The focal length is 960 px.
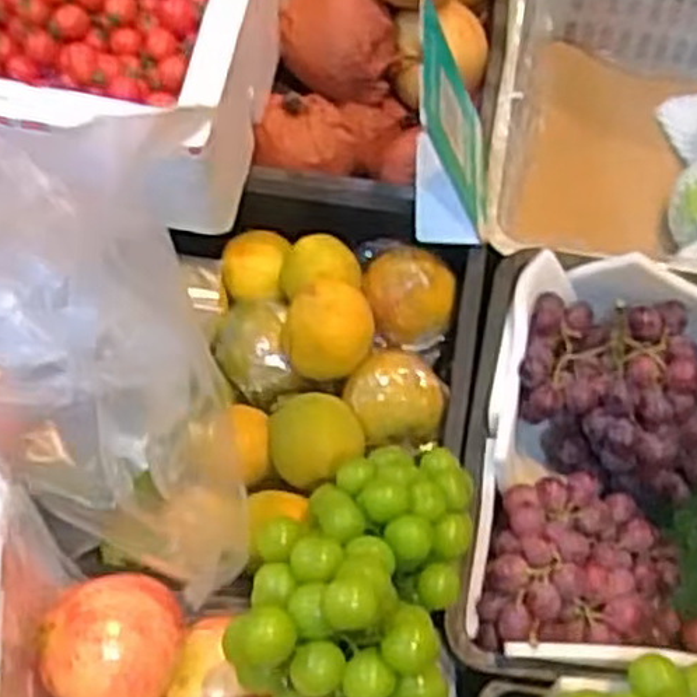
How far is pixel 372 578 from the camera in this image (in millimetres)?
525

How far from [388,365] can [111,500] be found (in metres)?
0.243

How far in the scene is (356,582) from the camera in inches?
20.18

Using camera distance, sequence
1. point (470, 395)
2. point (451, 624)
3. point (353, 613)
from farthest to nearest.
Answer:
1. point (470, 395)
2. point (451, 624)
3. point (353, 613)

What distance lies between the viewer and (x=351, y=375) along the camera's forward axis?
0.740 metres

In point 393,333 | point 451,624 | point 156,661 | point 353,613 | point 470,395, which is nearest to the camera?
point 353,613

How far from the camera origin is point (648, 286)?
737mm

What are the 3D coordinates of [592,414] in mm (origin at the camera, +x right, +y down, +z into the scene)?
(177, 48, 683)

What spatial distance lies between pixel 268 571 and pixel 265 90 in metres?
0.439

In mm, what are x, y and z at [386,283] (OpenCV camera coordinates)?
(33, -51, 804)

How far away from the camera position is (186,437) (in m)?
0.602

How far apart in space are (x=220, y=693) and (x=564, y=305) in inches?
14.80

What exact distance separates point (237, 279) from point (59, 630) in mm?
335

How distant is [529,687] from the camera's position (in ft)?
2.086

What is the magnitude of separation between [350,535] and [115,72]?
424mm

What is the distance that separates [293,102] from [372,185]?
0.301 ft

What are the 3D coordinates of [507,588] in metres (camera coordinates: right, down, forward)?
(0.108, 0.164, 0.634)

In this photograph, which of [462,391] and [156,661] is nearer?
[156,661]

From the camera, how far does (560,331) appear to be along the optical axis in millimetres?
721

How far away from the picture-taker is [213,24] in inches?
30.21

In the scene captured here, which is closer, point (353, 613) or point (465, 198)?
point (353, 613)

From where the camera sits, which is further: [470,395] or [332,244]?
[332,244]

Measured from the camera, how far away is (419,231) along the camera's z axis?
79.3 cm
